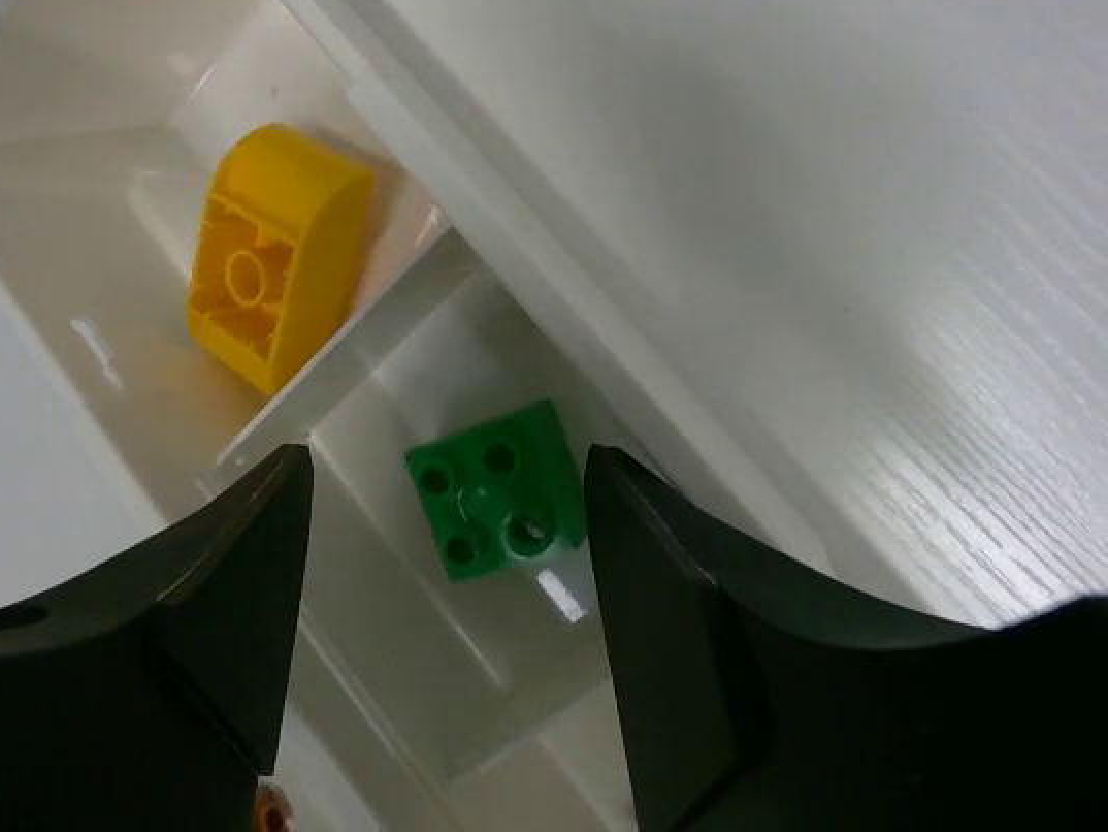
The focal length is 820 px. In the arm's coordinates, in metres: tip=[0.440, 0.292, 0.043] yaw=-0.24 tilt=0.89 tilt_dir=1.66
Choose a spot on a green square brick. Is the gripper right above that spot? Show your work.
Green square brick: at (496, 482)
Spot straight below the gripper: (499, 442)
Gap right in the picture ≈ -0.001 m
Gap up in the picture ≈ -0.009 m
Picture right, in the arm's axes = (cos(yaw), sin(yaw)) = (cos(-0.24), sin(-0.24)) = (0.971, -0.238)
Picture up, in the arm's axes = (-sin(yaw), cos(yaw)) = (0.238, 0.971)
Move = gap right × picture right + gap up × picture up = -0.001 × (0.971, -0.238) + (-0.009) × (0.238, 0.971) = (-0.003, -0.009) m
Target = tip + move = (0.440, 0.292) + (-0.003, -0.009) = (0.437, 0.283) m
Length of the move = √((-0.003)² + (-0.009)²) = 0.009 m
Lined up (within 0.02 m)? 0.009 < 0.02, so yes
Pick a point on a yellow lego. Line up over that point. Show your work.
Yellow lego: at (275, 269)
Spot straight below the gripper: (499, 442)
Gap right in the picture ≈ -0.056 m
Gap up in the picture ≈ 0.039 m
Picture right, in the arm's axes = (cos(yaw), sin(yaw)) = (cos(-0.24), sin(-0.24)) = (0.971, -0.238)
Picture up, in the arm's axes = (-sin(yaw), cos(yaw)) = (0.238, 0.971)
Move = gap right × picture right + gap up × picture up = -0.056 × (0.971, -0.238) + 0.039 × (0.238, 0.971) = (-0.045, 0.051) m
Target = tip + move = (0.440, 0.292) + (-0.045, 0.051) = (0.395, 0.343) m
Length of the move = √((-0.045)² + 0.051²) = 0.068 m
Lined up to begin with (within 0.02 m)? 0.068 ≥ 0.02, so no
